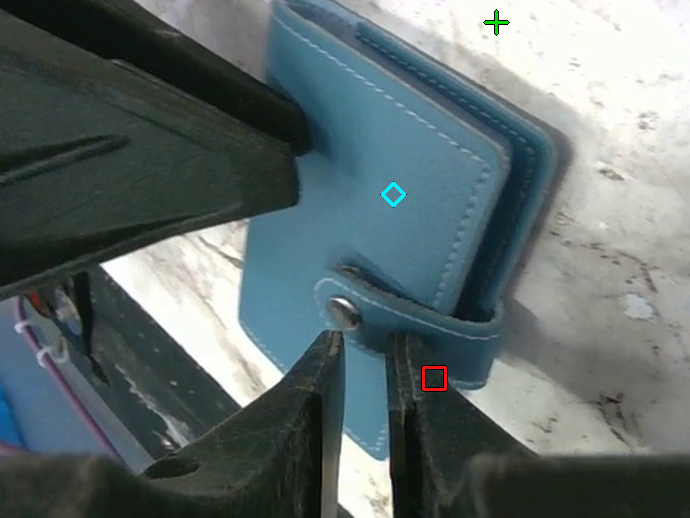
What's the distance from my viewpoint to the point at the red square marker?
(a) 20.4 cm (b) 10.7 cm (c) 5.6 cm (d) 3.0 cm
(b) 10.7 cm
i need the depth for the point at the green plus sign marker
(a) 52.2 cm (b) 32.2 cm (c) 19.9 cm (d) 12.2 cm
(d) 12.2 cm
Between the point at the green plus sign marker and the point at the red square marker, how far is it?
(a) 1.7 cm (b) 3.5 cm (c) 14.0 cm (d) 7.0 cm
(d) 7.0 cm
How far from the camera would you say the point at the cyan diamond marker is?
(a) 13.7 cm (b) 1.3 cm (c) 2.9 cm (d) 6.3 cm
(a) 13.7 cm
